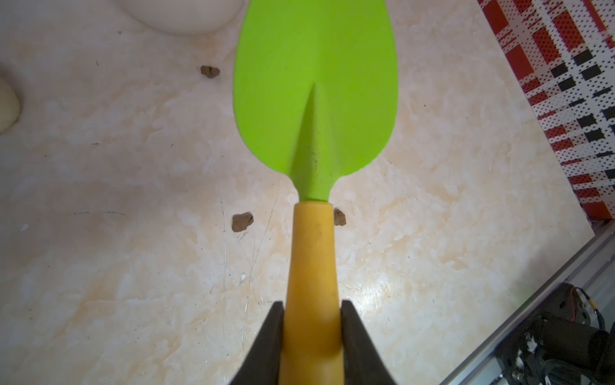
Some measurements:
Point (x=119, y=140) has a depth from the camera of 25.3 centimetres.
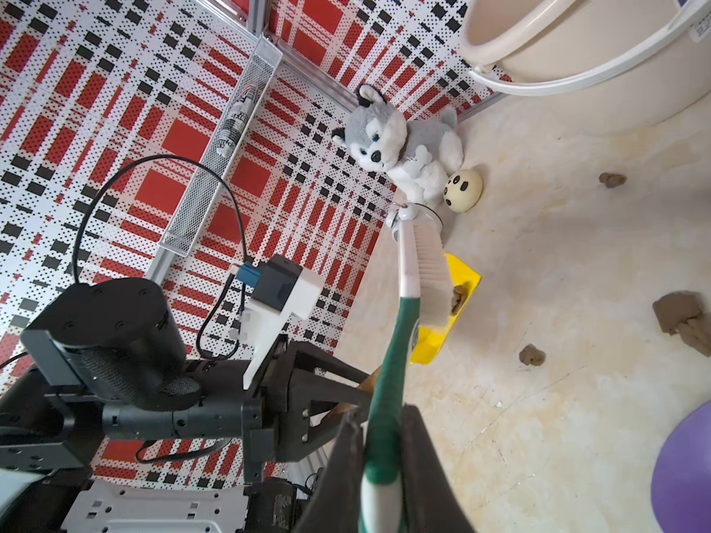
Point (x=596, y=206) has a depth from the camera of 29.7 centimetres.
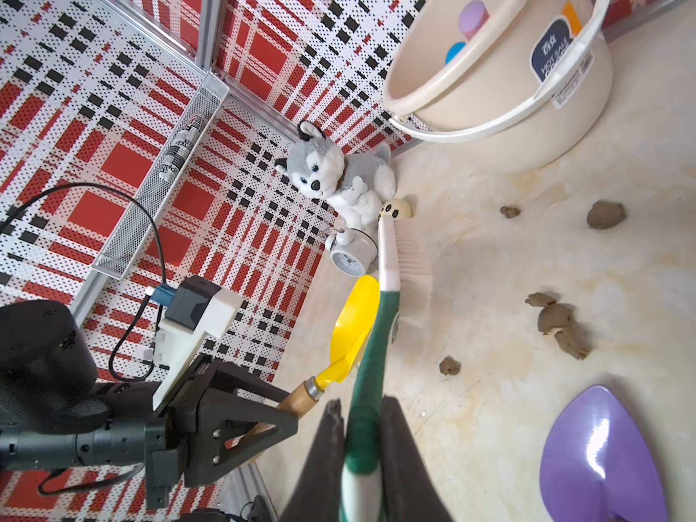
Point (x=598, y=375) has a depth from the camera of 22.7 centimetres.
